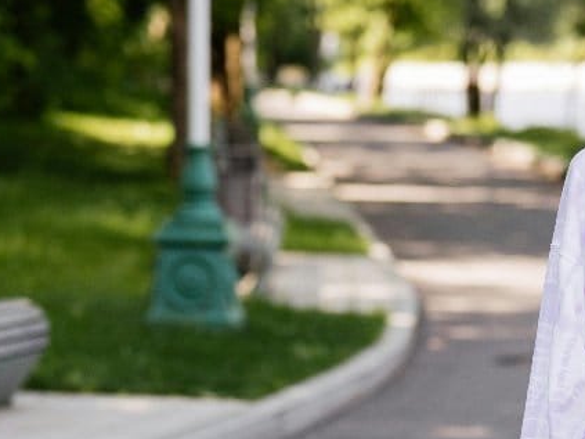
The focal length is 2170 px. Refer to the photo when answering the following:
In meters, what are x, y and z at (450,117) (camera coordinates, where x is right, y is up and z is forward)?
(5.00, 3.24, 68.62)

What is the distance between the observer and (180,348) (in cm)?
1346

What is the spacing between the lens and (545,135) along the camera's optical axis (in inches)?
1947

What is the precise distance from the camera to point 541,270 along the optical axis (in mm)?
21547

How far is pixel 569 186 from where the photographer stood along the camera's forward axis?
126 inches

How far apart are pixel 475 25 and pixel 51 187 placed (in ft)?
108

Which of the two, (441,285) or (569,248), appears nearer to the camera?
(569,248)

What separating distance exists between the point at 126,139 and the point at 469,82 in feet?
66.6

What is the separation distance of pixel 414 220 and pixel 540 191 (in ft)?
22.7

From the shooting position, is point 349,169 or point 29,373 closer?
point 29,373

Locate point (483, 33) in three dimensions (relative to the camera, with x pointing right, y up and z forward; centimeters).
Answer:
(529, 513, 6001)

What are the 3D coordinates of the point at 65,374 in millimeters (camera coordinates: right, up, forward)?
(-1285, -878, 12318)

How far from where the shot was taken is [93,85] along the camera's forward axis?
2986 cm

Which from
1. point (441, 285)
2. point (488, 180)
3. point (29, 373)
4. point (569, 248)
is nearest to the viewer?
point (569, 248)

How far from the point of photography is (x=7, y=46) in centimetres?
2173

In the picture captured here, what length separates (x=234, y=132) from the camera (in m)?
28.0

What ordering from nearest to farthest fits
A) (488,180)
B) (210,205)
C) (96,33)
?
(210,205)
(96,33)
(488,180)

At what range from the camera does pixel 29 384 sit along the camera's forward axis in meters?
12.2

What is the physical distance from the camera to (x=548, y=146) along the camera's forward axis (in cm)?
4490

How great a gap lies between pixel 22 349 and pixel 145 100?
4926 cm

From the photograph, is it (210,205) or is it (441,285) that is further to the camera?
(441,285)

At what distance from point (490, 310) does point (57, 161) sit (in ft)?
50.2

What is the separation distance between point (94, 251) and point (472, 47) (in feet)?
128
